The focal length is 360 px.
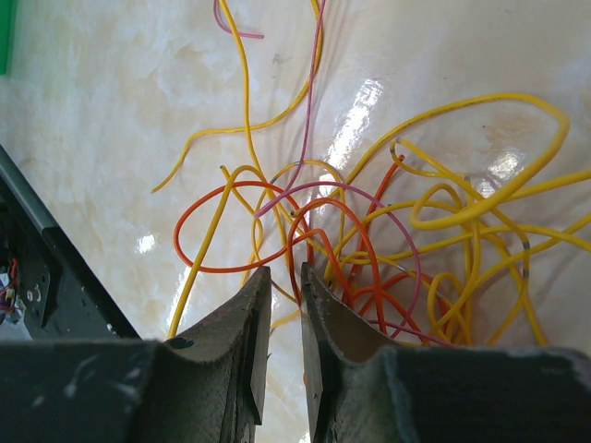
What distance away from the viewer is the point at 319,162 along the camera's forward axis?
0.15 meters

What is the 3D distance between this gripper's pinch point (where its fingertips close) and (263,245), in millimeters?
25

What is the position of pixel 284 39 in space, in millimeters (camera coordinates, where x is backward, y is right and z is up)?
(-150, -4, 78)

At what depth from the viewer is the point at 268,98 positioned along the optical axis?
159mm

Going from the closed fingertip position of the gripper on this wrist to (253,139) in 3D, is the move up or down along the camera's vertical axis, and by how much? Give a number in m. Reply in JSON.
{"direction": "up", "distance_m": 0.059}

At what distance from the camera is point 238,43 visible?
0.538 feet

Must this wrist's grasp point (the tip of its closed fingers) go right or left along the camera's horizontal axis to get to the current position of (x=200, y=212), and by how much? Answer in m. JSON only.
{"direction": "left", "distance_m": 0.047}

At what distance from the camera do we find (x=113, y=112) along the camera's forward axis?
0.24m

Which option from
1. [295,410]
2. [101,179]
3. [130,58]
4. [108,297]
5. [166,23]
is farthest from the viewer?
[108,297]

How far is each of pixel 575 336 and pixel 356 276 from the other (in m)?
0.07

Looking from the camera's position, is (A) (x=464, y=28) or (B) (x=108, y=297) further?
(B) (x=108, y=297)

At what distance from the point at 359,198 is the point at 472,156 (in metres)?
0.04

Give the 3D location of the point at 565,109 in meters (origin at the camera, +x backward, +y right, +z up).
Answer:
(-0.098, 0.074, 0.032)

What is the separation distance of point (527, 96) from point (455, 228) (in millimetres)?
43

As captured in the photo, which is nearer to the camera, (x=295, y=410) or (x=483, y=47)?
(x=483, y=47)

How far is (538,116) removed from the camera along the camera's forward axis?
0.10 meters

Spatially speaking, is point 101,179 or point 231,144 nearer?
point 231,144

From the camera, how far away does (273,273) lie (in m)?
0.17

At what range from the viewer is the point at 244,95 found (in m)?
0.17

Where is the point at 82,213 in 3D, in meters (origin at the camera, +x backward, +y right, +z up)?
(-0.276, -0.164, 0.008)

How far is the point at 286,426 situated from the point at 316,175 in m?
0.12

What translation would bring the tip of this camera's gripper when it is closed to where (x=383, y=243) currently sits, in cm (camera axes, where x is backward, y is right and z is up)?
(1.5, 3.6, 1.3)

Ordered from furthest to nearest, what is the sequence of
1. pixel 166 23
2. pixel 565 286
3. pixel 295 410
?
pixel 166 23
pixel 295 410
pixel 565 286

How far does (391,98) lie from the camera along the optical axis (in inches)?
4.99

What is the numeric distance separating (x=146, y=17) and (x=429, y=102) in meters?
0.17

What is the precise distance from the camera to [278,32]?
15.2 centimetres

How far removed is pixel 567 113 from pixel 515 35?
2.7cm
